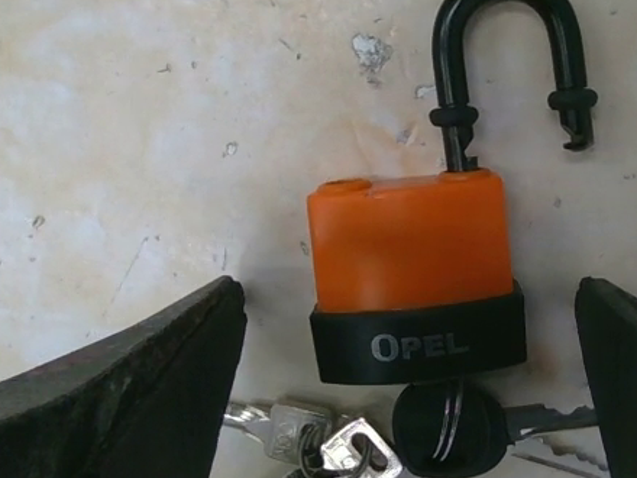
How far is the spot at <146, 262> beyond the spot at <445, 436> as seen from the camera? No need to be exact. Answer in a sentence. The spot at <146, 262> is 2 centimetres farther back.
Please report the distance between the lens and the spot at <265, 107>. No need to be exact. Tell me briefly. Estimated at 15 centimetres.
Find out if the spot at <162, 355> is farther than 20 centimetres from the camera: No.
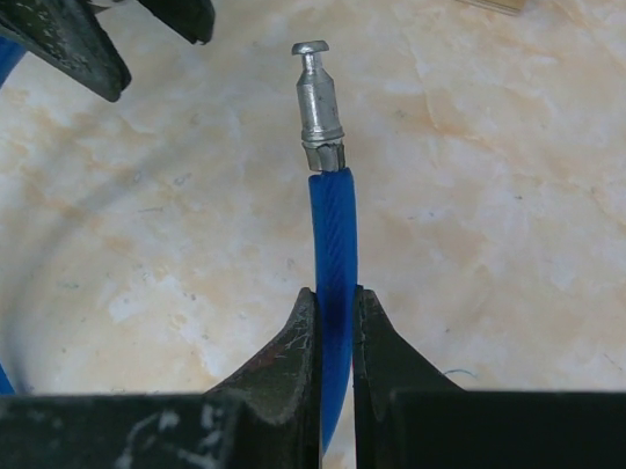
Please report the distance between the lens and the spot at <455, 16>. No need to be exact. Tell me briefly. Estimated at 32 centimetres.
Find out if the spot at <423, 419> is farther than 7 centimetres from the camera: No.
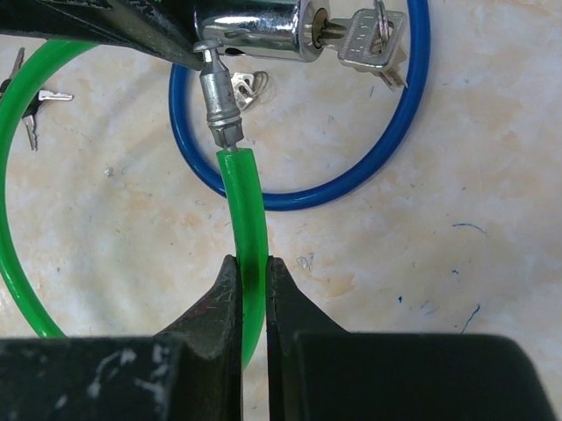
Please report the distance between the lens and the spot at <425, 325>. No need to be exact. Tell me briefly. Estimated at 23 centimetres.
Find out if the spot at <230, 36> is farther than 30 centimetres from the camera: No.
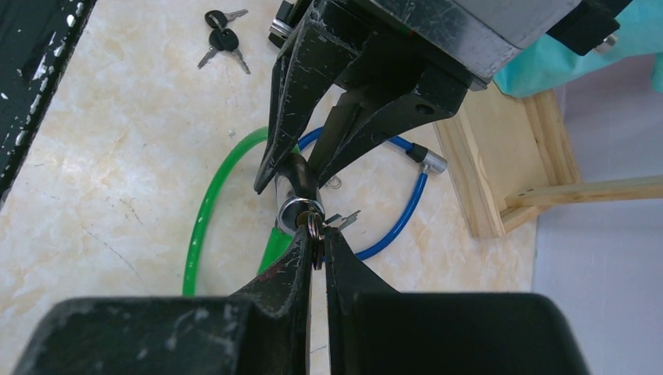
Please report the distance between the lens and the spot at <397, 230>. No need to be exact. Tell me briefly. Estimated at 45 centimetres.
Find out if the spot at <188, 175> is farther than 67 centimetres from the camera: No.
